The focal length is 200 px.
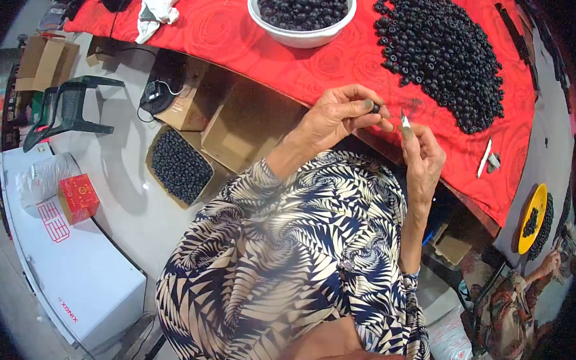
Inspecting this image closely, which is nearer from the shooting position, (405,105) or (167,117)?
(405,105)

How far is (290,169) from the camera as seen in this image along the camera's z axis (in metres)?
0.318

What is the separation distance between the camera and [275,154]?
0.308 meters

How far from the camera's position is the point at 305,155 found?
11.74 inches

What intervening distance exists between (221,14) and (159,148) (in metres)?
0.576

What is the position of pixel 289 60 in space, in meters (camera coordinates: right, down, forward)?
(0.005, -0.204, 0.301)

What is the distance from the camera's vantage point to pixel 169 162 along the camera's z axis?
675mm

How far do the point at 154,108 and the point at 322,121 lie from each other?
68.9cm

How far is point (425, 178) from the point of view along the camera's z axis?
0.748ft

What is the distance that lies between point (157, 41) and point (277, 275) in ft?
1.673

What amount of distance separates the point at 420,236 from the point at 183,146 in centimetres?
75.9

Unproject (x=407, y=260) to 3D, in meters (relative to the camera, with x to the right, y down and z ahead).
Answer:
(0.229, 0.152, 0.310)

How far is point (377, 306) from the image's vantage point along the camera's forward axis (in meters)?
0.179

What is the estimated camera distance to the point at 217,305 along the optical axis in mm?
145

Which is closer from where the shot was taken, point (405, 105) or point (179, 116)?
point (405, 105)

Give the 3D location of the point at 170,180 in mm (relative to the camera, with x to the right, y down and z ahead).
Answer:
(-462, 1, 698)

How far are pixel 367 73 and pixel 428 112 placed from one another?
131mm

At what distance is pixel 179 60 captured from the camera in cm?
58.4

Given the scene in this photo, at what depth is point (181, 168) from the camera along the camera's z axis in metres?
0.681

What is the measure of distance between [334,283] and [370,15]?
0.440m
